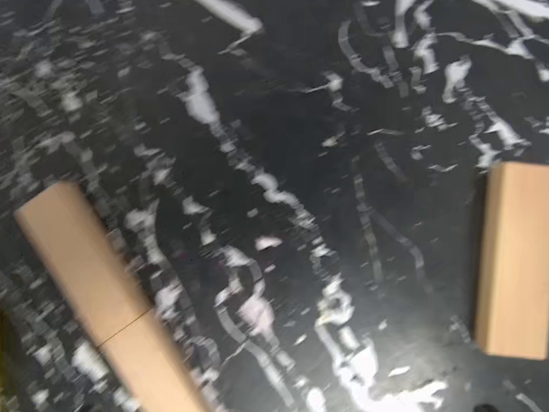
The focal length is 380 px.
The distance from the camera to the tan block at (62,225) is 18.9 centimetres.
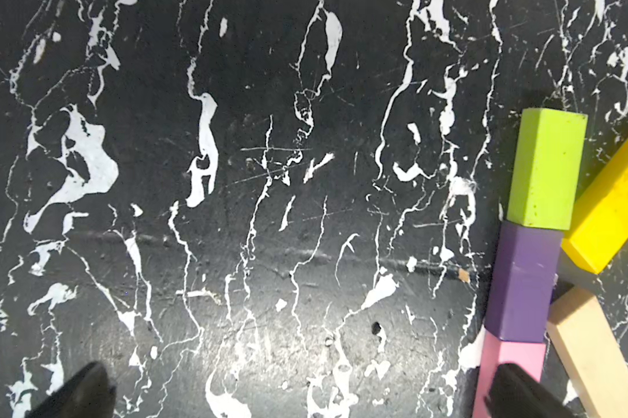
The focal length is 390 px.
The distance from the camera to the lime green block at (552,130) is 20.7 centimetres.
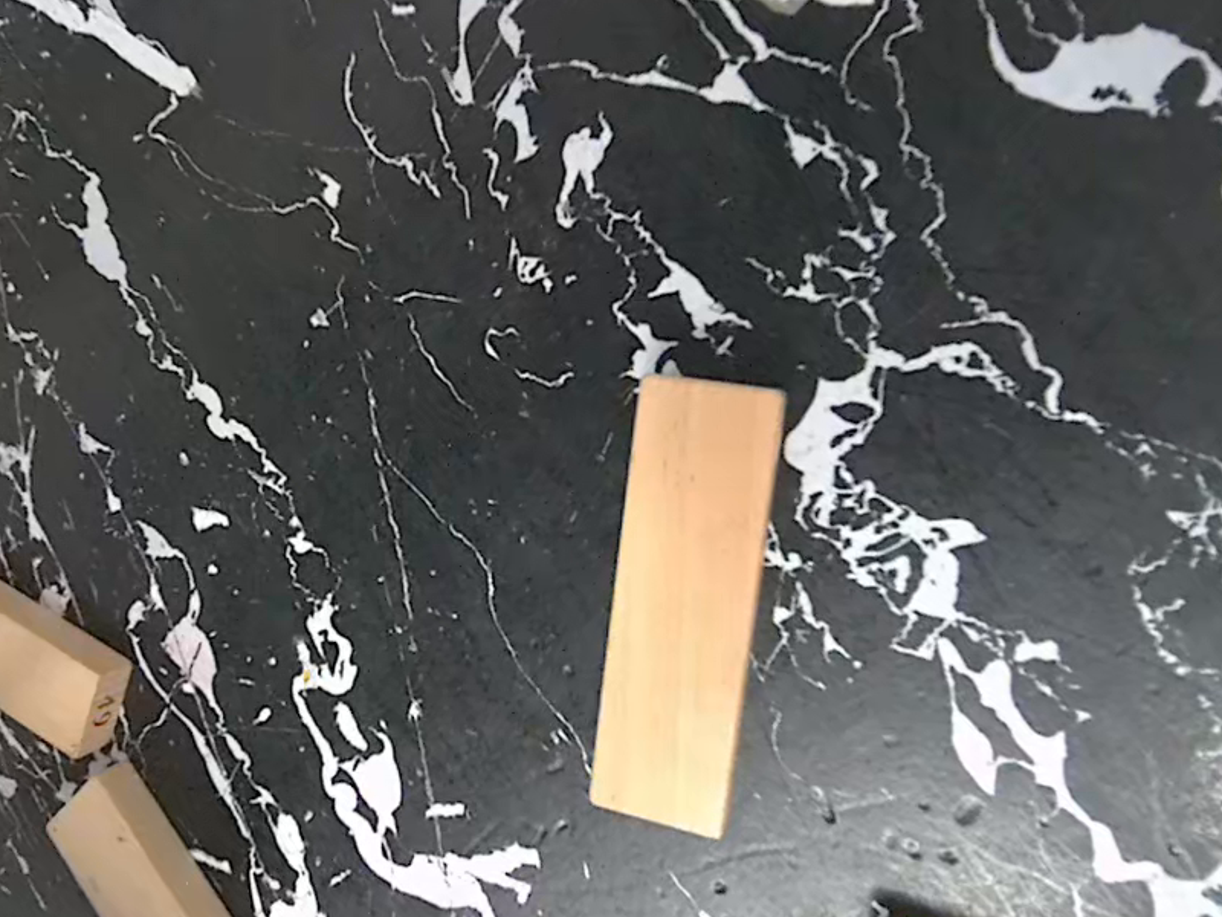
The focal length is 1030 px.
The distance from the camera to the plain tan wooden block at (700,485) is 21.5 centimetres.
